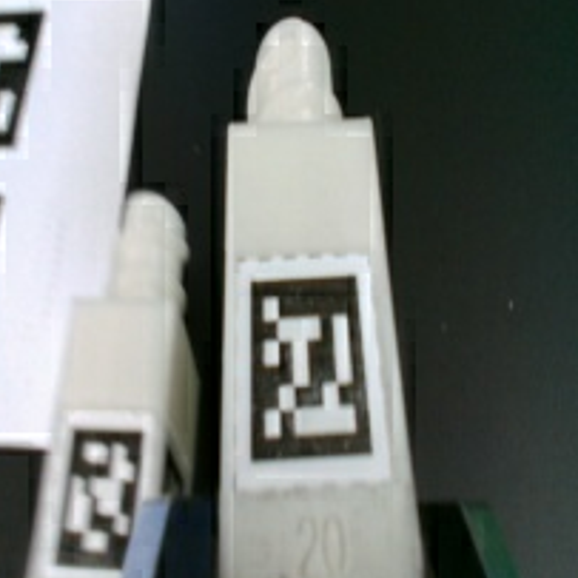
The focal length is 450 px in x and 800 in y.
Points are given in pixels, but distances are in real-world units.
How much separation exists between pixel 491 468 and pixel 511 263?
0.141 feet

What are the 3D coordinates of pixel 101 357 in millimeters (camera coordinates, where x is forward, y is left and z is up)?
(114, 48, -10)

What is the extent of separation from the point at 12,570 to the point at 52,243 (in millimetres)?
65

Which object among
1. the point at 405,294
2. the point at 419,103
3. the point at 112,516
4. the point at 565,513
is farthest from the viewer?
the point at 419,103

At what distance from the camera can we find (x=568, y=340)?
145 mm

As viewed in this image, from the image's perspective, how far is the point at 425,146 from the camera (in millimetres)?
170

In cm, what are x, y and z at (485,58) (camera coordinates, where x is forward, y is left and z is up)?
(18.2, -7.9, 5.2)

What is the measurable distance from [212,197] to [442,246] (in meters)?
0.08

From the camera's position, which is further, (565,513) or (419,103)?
(419,103)

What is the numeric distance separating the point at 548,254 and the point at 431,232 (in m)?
0.04

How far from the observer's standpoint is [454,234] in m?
0.16

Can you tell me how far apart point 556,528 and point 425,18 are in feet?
0.40

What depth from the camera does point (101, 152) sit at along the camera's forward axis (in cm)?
17.4

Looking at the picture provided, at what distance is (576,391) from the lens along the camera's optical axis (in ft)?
0.46

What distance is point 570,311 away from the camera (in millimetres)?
147

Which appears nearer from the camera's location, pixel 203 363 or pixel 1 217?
pixel 203 363

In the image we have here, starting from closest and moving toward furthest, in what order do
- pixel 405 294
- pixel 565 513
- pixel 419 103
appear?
pixel 565 513, pixel 405 294, pixel 419 103

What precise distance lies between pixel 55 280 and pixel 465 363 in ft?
0.46

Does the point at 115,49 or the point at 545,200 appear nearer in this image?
the point at 545,200

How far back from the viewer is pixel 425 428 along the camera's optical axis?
0.14 m

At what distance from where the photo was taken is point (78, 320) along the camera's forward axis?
0.12 metres

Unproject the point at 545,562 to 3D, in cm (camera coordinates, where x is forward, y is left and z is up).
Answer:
(12.5, -7.1, -4.3)

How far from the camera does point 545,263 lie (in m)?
0.15
